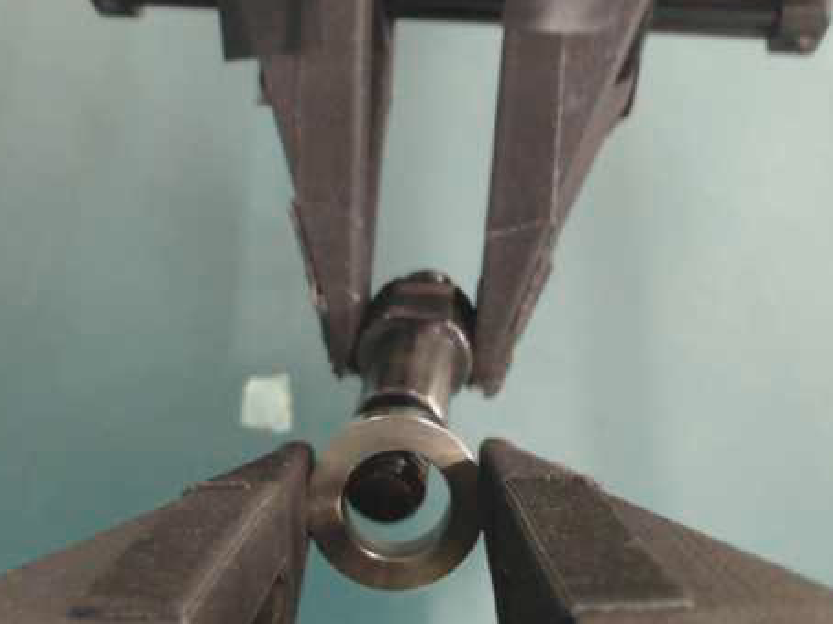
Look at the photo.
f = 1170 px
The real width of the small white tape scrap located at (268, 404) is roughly 12 mm.
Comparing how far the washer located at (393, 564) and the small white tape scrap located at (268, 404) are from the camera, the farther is the small white tape scrap.
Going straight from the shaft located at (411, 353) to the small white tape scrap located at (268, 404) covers 115 mm.
